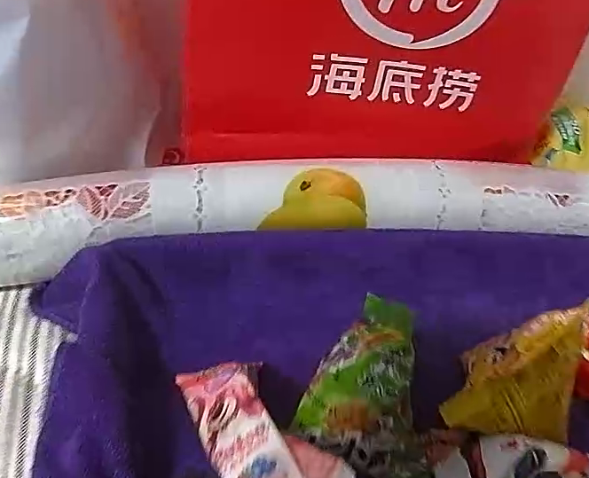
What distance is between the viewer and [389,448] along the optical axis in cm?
18.3

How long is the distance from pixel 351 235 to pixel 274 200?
4.2 cm

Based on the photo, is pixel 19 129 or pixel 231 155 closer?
pixel 19 129

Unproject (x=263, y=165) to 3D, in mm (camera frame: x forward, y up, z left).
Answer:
(267, 36, 16)

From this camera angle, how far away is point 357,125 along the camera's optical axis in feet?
1.010

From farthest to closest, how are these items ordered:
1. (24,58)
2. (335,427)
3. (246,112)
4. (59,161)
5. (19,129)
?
(246,112)
(59,161)
(19,129)
(24,58)
(335,427)

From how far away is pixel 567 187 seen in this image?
0.295 metres

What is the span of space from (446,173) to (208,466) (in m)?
0.187

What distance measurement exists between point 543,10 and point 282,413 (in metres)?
0.249

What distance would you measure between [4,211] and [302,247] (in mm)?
148

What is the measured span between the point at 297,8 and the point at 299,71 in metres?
0.037

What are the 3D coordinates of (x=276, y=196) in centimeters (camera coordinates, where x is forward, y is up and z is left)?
(26.0, 2.0, 0.9)

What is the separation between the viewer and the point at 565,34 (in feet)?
0.892

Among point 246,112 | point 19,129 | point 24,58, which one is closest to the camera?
point 24,58

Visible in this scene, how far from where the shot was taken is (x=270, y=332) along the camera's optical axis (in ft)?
0.835

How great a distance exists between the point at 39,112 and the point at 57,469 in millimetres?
167

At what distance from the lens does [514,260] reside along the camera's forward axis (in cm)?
28.5

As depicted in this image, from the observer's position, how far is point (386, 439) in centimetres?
18.1

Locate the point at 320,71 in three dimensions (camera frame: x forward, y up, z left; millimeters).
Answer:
(282, 90, -12)

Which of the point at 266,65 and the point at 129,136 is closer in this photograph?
the point at 266,65

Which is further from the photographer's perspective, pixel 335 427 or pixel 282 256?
pixel 282 256

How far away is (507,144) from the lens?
0.325 meters

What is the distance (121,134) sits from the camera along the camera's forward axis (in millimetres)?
294
